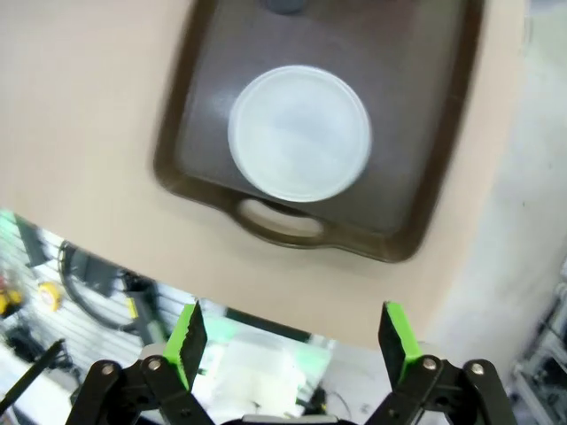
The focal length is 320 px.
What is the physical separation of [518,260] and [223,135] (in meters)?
1.484

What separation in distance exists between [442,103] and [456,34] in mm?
82

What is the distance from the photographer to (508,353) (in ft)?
4.403

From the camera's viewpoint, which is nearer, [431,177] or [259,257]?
[431,177]

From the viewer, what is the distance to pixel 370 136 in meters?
0.302

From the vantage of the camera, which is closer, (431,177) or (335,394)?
(431,177)

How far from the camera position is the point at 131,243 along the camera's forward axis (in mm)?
365

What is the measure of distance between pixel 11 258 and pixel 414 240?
84.8cm

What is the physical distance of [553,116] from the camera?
1018 mm

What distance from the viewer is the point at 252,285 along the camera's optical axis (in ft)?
1.190

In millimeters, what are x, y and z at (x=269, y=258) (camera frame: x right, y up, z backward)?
(-16, -44, -352)

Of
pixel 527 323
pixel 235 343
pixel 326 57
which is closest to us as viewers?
pixel 326 57

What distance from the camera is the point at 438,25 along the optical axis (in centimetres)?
26.4

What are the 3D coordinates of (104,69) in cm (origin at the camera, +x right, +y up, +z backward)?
(-21.1, 17.6, -30.8)

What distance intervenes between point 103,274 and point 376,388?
4.706 feet

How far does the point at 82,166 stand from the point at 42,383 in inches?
27.91

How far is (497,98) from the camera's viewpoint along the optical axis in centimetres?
27.9

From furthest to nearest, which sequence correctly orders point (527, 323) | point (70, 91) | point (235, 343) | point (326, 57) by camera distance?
point (527, 323) → point (235, 343) → point (70, 91) → point (326, 57)

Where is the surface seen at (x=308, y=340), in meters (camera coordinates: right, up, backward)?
(0.043, -0.211, -0.532)

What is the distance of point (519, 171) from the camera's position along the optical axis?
1.106 metres

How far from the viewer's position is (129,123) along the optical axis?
324mm

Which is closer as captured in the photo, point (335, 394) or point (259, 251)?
point (259, 251)

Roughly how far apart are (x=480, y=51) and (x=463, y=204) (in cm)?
17.1
